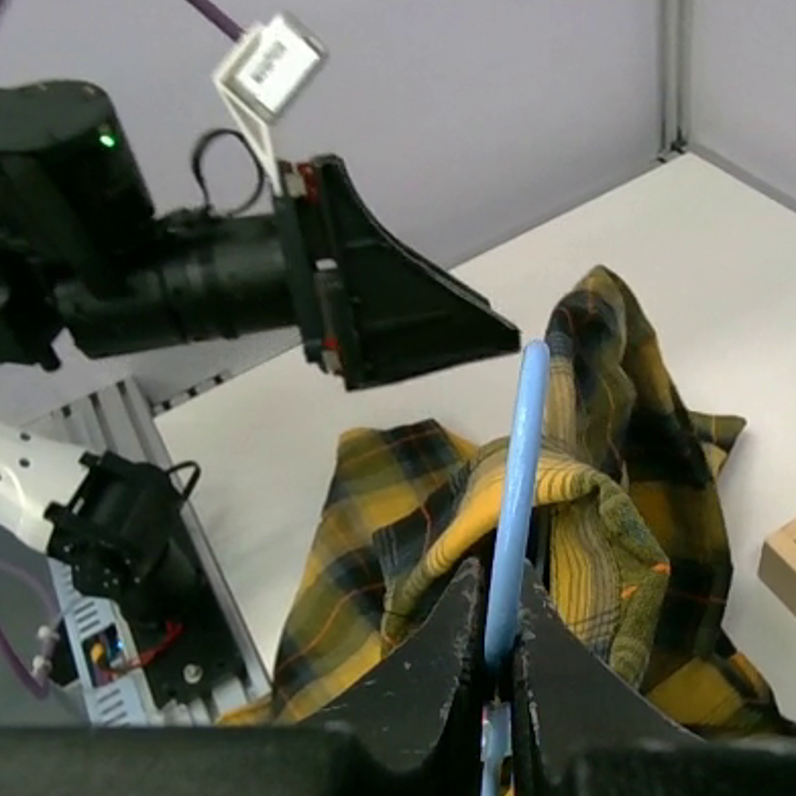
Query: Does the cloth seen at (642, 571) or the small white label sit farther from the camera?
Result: small white label
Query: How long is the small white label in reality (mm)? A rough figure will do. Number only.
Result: 35
